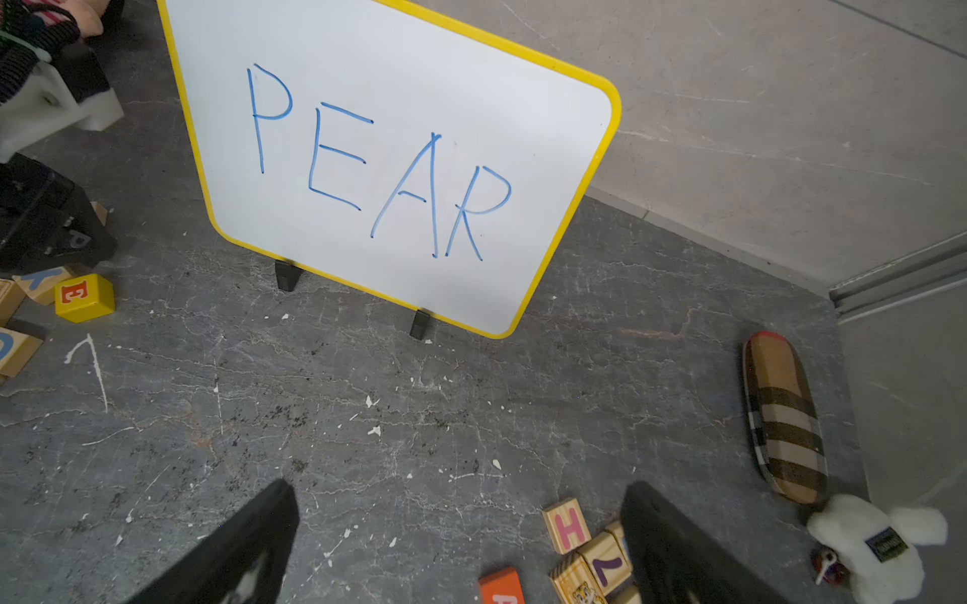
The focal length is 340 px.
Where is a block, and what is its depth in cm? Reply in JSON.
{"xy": [562, 517], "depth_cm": 28.4}
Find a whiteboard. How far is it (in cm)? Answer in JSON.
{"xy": [398, 145], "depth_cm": 24.0}
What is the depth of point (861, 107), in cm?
32.6
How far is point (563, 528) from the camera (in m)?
0.281
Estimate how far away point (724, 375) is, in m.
0.383
